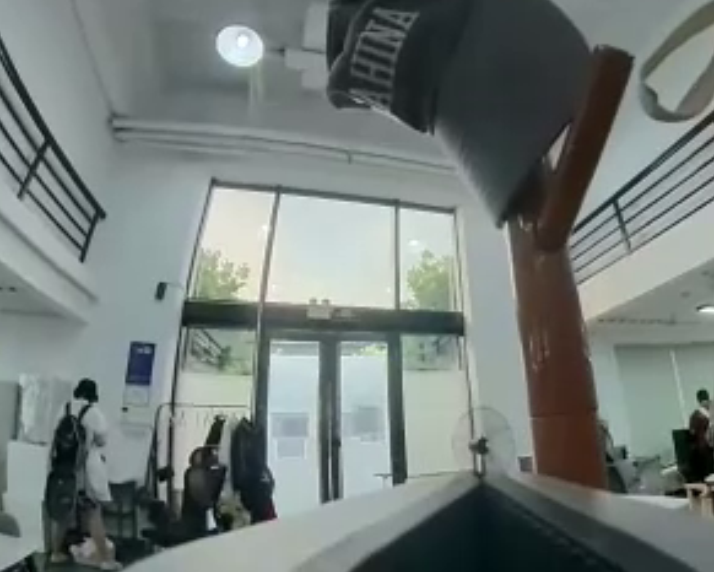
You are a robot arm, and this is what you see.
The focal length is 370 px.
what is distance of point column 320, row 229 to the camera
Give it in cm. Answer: 452.8 cm.
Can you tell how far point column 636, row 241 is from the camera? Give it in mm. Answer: 3158 mm.
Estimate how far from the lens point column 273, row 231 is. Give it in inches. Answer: 176.4 in.
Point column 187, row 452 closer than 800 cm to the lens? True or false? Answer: True.
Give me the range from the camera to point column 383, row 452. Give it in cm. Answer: 361.4 cm.
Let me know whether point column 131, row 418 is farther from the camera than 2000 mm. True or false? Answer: True.
